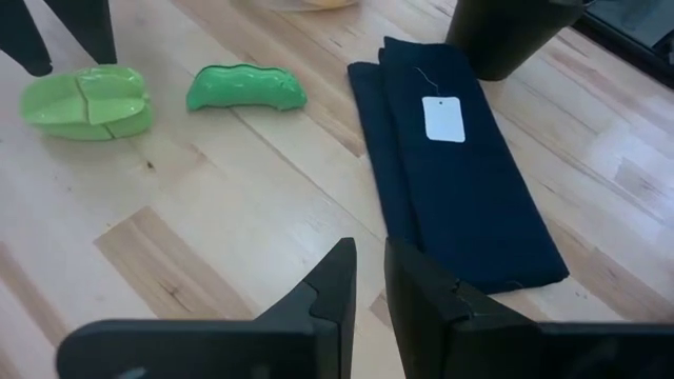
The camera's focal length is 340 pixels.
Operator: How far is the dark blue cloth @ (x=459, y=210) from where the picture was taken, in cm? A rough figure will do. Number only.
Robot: 26
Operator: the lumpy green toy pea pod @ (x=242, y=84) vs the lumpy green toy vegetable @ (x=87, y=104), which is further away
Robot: lumpy green toy pea pod
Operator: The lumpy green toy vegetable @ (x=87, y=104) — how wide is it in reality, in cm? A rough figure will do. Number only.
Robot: 4
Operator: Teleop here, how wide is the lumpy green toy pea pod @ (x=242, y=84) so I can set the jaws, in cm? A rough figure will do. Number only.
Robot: 3
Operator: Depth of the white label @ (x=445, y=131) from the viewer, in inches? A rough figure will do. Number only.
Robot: 12
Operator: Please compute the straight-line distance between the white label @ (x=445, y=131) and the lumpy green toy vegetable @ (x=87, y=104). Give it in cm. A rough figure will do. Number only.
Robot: 27
